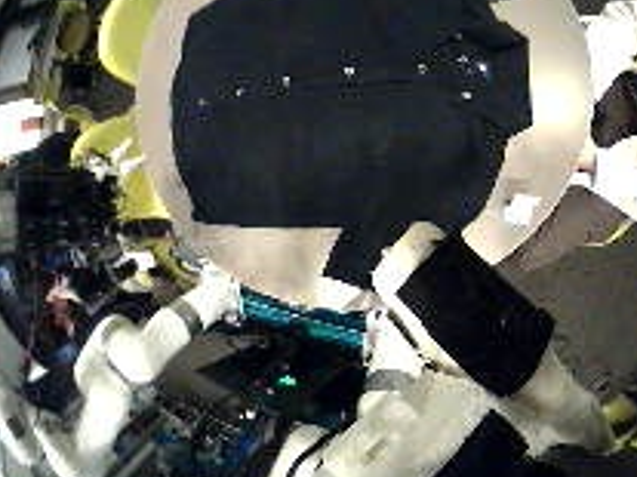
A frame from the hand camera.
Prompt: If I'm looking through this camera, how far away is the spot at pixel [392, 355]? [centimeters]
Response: 35.2 centimeters

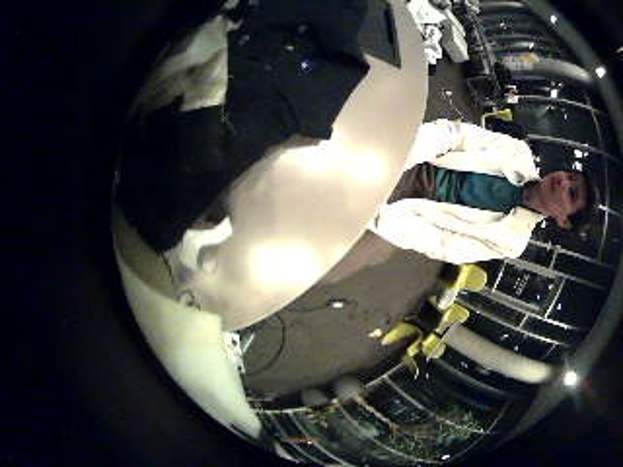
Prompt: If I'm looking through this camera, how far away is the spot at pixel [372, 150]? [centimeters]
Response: 19.0 centimeters

